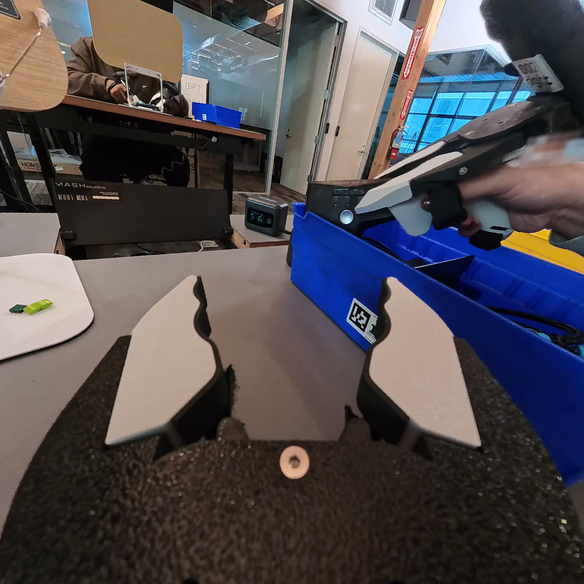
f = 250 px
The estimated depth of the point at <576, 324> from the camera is 25.4 cm.
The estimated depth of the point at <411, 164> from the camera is 23.9 cm.
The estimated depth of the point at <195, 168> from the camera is 242.7 cm.
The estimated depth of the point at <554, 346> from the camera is 12.3 cm.
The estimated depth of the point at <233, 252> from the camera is 38.8 cm.
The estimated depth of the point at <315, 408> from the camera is 18.4 cm.
